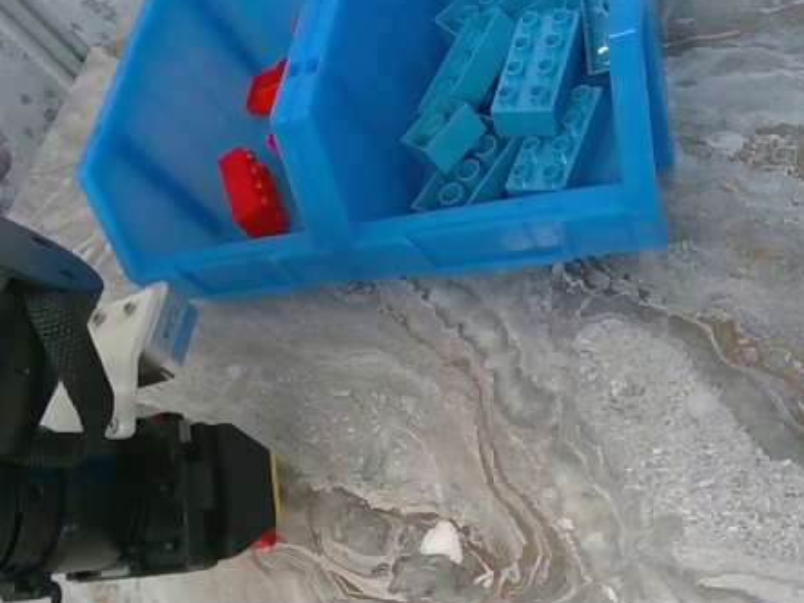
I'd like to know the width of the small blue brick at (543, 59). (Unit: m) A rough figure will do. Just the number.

0.04

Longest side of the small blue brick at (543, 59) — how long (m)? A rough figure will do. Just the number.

0.07

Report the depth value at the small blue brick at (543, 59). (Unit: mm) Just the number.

350

